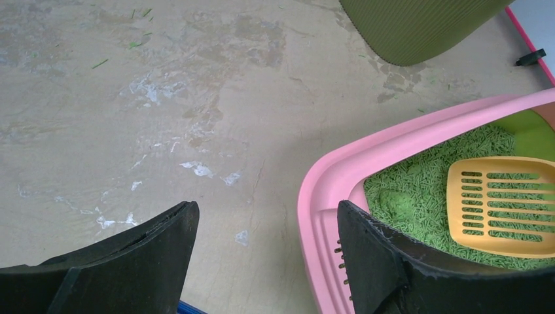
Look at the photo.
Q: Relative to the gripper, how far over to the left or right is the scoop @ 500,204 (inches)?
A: Right 9.9 in.
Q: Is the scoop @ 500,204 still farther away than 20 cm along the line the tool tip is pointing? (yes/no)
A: No.
